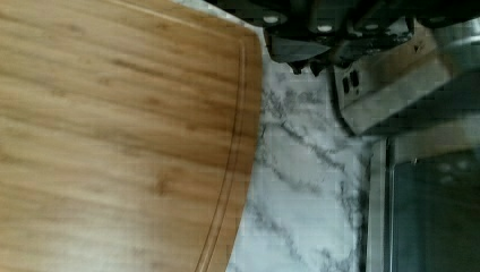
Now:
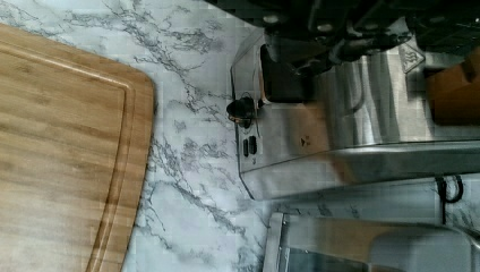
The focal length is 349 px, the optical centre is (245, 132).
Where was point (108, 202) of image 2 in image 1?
[233, 134]
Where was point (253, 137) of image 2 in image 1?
[353, 72]
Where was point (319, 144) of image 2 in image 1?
[430, 47]
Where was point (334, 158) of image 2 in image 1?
[448, 54]
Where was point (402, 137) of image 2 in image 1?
out of view
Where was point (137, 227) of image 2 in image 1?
[255, 160]
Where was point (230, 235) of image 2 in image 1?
[331, 170]
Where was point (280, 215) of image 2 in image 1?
[382, 142]
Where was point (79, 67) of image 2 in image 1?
[203, 26]
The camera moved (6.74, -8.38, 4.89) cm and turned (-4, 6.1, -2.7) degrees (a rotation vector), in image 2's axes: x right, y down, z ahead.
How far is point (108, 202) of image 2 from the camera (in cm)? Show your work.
Same point in image 1: (233, 134)
Lens distortion: small
Corrected for the turn = (233, 134) rotated by (4, -6.1, 2.7) degrees = (196, 108)
Shift in y = 108 - 202 = -94 px
Pixels from centre = 108 - 132 = -24 px
Depth = (focal length × move down - pixels from centre × move ahead) / shift = (349 × (-8.38) - (-24) × 4.89) / (-94) = (-2924.62 - (-117.36)) / (-94) = -2807.26 / (-94) = 29.9 cm
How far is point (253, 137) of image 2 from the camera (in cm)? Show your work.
Same point in image 1: (353, 72)
Lens distortion: small
Corrected for the turn = (353, 72) rotated by (4, -6.1, 2.7) degrees = (318, 53)
Shift in y = 53 - 137 = -84 px
Pixels from centre = 53 - 132 = -79 px
Depth = (focal length × move down - pixels from centre × move ahead) / shift = (349 × (-8.38) - (-79) × 4.89) / (-84) = (-2924.62 - (-386.31)) / (-84) = -2538.31 / (-84) = 30.2 cm
